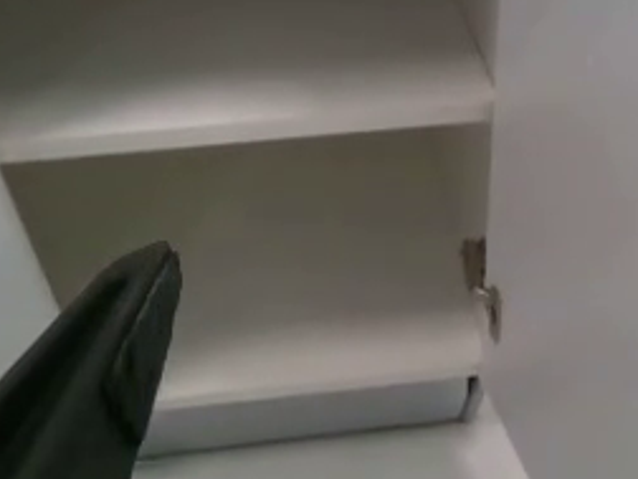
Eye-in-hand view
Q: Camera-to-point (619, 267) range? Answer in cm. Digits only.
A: 42.7
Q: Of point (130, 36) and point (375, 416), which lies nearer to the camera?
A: point (130, 36)
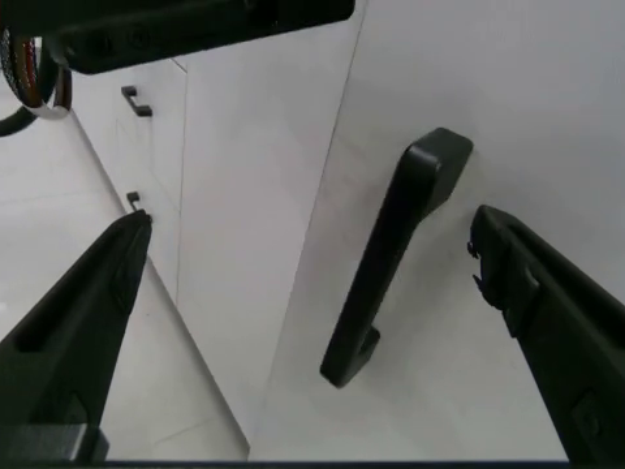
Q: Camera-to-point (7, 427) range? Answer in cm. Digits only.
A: 5.8
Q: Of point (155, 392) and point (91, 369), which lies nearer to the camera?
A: point (91, 369)
